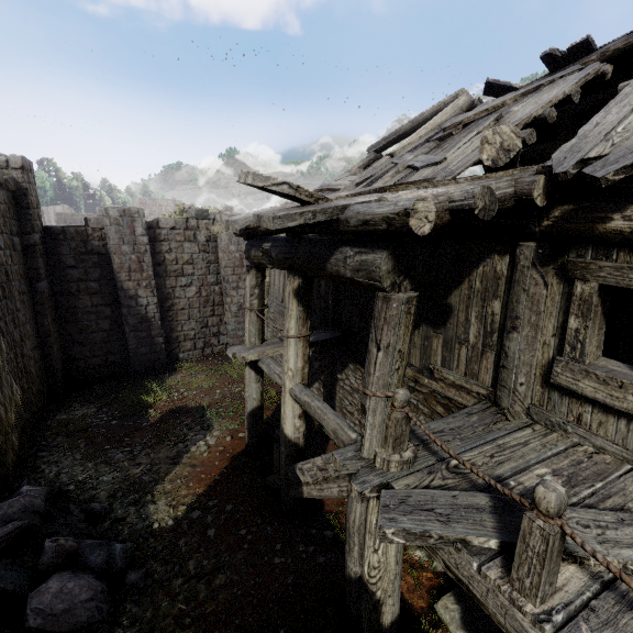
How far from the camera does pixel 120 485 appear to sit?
7.47m

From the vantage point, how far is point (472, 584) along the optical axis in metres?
2.54

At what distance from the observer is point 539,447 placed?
3.86 meters

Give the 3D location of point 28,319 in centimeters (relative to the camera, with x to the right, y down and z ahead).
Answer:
(-843, 9, 1055)

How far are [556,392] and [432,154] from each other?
500 cm

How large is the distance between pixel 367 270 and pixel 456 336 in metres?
2.55

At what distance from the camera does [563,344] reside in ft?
13.6

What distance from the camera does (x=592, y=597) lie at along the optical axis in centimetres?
226

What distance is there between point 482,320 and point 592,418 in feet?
5.70

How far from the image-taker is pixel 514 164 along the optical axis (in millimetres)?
4396

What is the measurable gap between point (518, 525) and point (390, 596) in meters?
2.00

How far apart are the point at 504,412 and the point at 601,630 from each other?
2576 mm

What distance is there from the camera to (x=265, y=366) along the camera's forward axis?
6.84 m

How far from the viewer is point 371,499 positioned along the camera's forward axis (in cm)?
370

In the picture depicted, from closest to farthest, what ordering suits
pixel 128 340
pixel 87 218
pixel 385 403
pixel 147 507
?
pixel 385 403 → pixel 147 507 → pixel 87 218 → pixel 128 340

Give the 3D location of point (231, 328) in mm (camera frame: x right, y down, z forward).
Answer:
(-3954, 547, 16521)

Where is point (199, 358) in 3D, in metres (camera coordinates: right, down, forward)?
(-5.08, 1.85, 15.44)

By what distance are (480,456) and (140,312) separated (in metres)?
13.5

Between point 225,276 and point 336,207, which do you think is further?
point 225,276

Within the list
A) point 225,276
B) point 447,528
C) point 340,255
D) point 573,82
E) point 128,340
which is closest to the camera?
point 447,528

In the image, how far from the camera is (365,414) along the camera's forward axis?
12.9 feet

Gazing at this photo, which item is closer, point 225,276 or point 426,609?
point 426,609

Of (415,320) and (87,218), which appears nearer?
(415,320)
